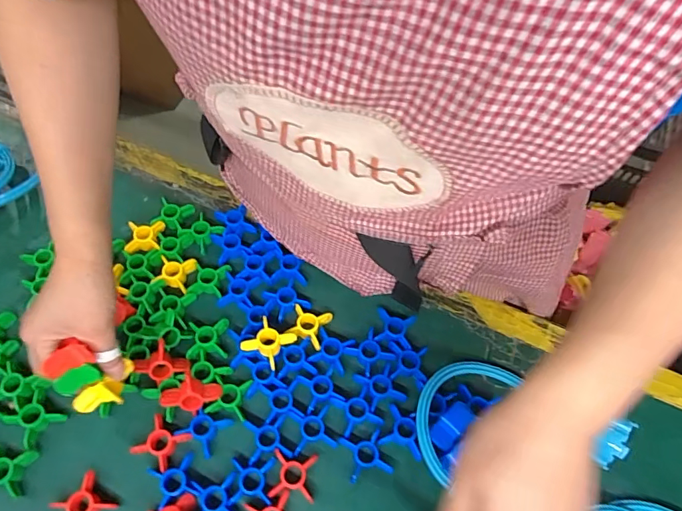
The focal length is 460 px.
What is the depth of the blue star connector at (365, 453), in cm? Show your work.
Opposite edges: (377, 430), (388, 473)
Real size: about 4.1 cm
Size in the image = sqrt((388 - 377)^2 + (473 - 430)^2) = 44 px
Distance from the camera = focal length * real size / size in the image = 460 * 4.1 / 44 = 42.9 cm
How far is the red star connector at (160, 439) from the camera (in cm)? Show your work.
Opposite edges: (161, 414), (132, 453)
Real size: about 4.6 cm
Size in the image = sqrt((161 - 132)^2 + (453 - 414)^2) = 49 px
Distance from the camera = focal length * real size / size in the image = 460 * 4.6 / 49 = 43.2 cm
